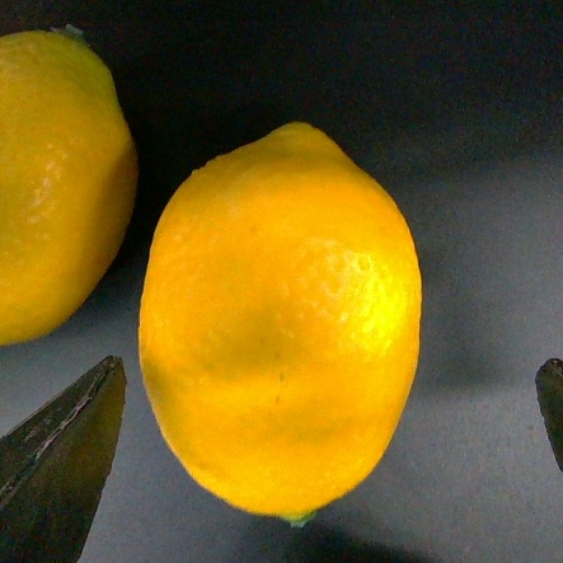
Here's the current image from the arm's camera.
Input: If you push the dark shelf tray seen at (542, 207) toward the centre of the photo, on which side of it are you, left or right?
Output: right
Input: In photo terms, if a rope tied to the dark shelf tray seen at (542, 207) is pulled leftwards, does the dark shelf tray seen at (542, 207) move away from the centre or toward the centre?
Output: toward the centre
